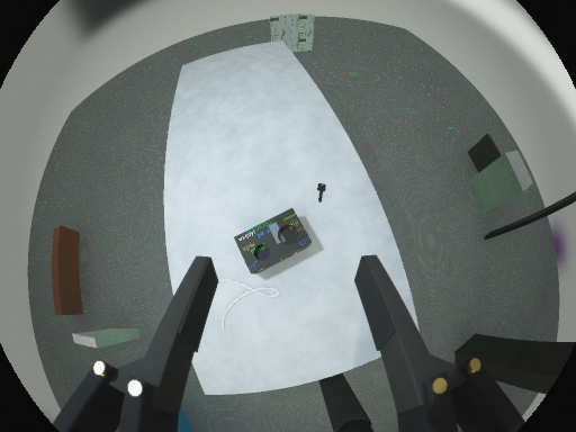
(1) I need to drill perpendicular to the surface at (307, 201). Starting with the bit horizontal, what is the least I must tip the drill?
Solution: ~90°
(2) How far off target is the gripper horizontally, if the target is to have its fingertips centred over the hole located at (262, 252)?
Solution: ~6.4 cm
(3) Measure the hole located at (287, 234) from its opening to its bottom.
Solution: ~1.3 cm
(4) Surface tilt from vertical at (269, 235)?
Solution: ~90°
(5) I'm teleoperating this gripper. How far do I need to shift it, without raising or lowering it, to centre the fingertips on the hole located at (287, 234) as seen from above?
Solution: ~7.3 cm
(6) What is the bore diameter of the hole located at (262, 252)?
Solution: ~2.9 cm
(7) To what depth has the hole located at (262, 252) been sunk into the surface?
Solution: ~1.4 cm
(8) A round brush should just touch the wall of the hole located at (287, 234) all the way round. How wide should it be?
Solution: ~3.7 cm
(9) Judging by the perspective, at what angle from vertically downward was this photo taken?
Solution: ~18°
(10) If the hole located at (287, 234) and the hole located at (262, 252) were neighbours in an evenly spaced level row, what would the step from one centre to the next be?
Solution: ~5.6 cm
